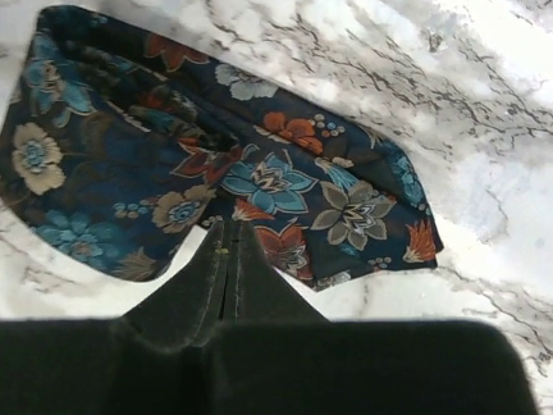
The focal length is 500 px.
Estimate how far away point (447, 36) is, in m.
0.192
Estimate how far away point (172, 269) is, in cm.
24.9
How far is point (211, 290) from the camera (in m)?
0.093
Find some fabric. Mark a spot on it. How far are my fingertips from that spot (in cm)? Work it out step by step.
Where the fingertips would meet: pixel (233, 232), depth ≈ 14.9 cm
Fabric: pixel (136, 140), depth ≈ 16.0 cm
Forward = object depth - fingertip depth = 16.0 - 14.9 = 1.1 cm
Right of the fingertips ≈ -3.1 cm
Down from the fingertips ≈ -2.8 cm
Total distance = sqrt(forward^2 + right^2 + down^2) = sqrt(1.1^2 + (-3.1)^2 + (-2.8)^2) = 4.3 cm
